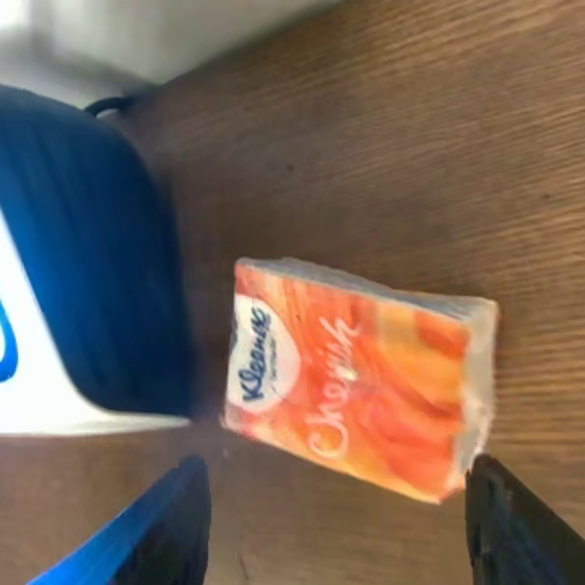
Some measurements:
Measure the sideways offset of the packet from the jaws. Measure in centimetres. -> right 0.8 centimeters
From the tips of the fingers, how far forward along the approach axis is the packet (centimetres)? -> about 3.6 centimeters
